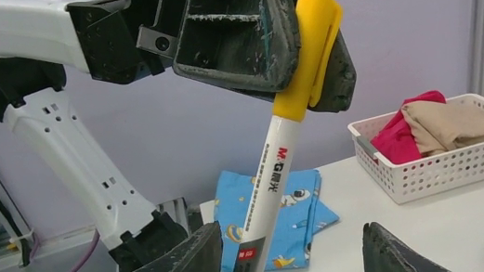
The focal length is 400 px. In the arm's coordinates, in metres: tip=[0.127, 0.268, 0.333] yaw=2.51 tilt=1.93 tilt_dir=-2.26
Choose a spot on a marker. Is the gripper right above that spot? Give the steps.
Marker: pixel (319, 10)
Spot straight below the gripper: (291, 229)
Gap right in the picture: about 0.020 m
Gap up in the picture: about 0.011 m
Picture right, in the arm's axes = (cos(yaw), sin(yaw)) = (cos(2.51), sin(2.51)) = (-0.807, 0.590)
Picture up, in the arm's axes = (-sin(yaw), cos(yaw)) = (-0.590, -0.807)
Move = gap right * picture right + gap up * picture up = 0.020 * (-0.807, 0.590) + 0.011 * (-0.590, -0.807) = (-0.023, 0.003) m
Goal = tip + move = (0.127, 0.268) + (-0.023, 0.003) = (0.104, 0.271) m
Length of the move = sqrt((-0.023)^2 + 0.003^2) = 0.023 m
Lined up (within 0.02 m)? 0.023 >= 0.02, so no
